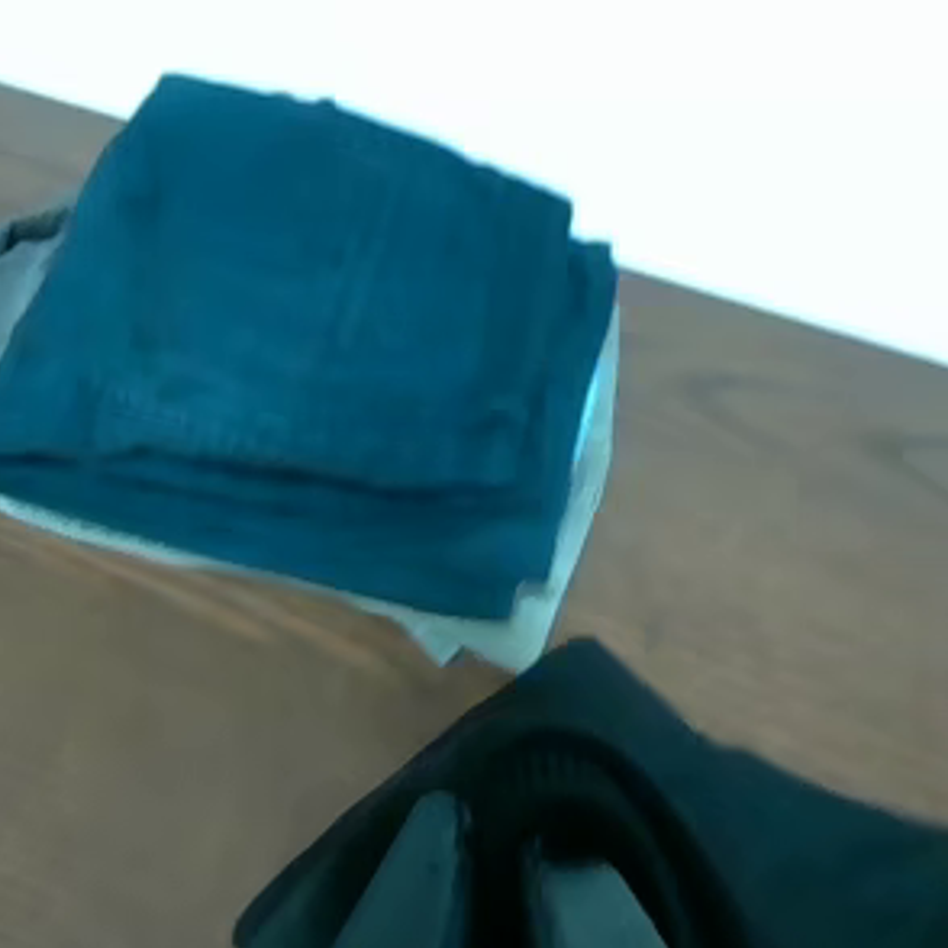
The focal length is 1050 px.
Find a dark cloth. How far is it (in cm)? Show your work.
Position in the image: (285, 388)
Opposite edges: (52, 268), (579, 419)
Size in the image = sqrt((579 - 52)^2 + (419 - 268)^2) = 548 px
Real size ≈ 23.6 cm
Distance from the camera = focal length * real size / size in the image = 1050 * 23.6 / 548 = 45.2 cm
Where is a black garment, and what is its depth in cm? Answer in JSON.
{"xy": [872, 936], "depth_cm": 39.2}
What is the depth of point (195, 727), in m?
0.414
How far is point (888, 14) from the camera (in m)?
0.538
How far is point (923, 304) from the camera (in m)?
0.637
